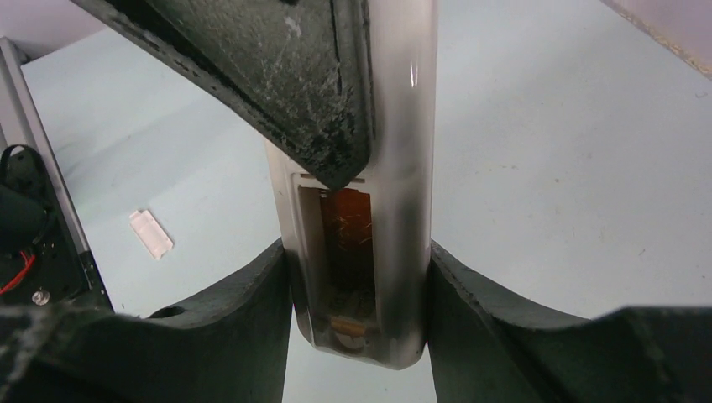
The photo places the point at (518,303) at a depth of 3.2 in.
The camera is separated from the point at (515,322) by 2.4 in.
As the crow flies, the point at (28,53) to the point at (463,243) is 25.9 in.
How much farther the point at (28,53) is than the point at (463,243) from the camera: 6.1 in.
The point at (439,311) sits 4.3 in from the camera.
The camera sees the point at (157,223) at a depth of 15.1 in.
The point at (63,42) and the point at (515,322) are 28.0 in apart.
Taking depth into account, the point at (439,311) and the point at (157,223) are 14.4 in apart.
